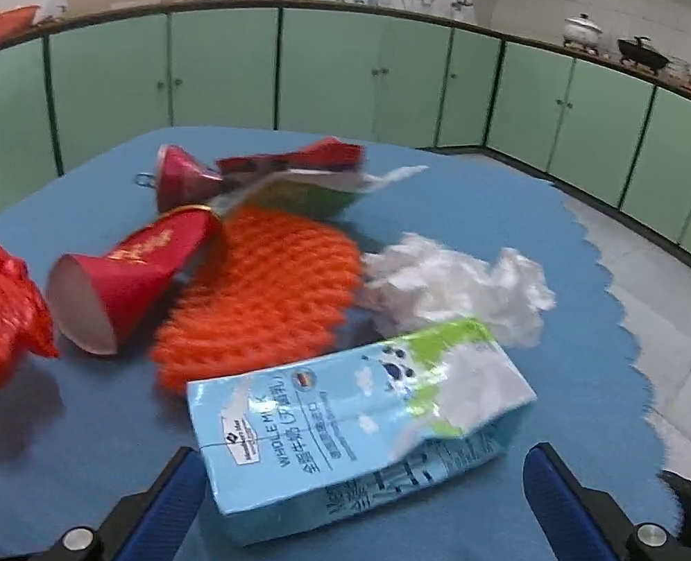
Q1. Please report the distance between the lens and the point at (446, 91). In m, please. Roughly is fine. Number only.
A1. 2.1

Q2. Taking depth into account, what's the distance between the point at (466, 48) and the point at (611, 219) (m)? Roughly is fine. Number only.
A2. 1.2

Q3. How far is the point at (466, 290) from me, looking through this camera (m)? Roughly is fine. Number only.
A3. 0.2

